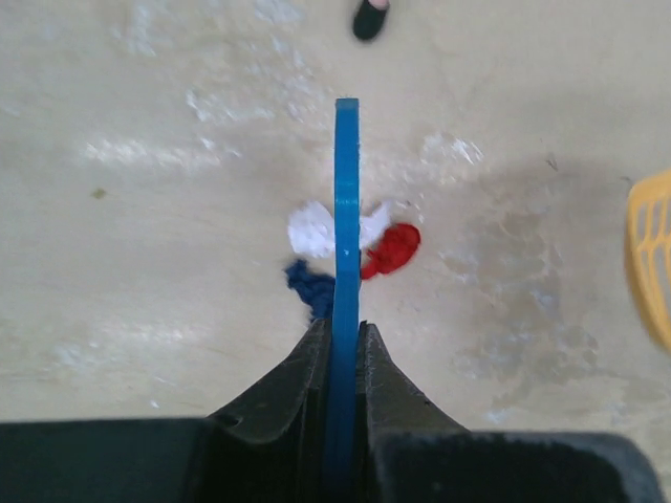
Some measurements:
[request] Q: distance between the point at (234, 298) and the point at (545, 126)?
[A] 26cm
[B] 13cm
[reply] [A]
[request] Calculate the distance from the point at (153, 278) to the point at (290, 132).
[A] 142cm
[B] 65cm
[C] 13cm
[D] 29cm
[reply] [C]
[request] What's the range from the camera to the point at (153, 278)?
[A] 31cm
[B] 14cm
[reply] [A]
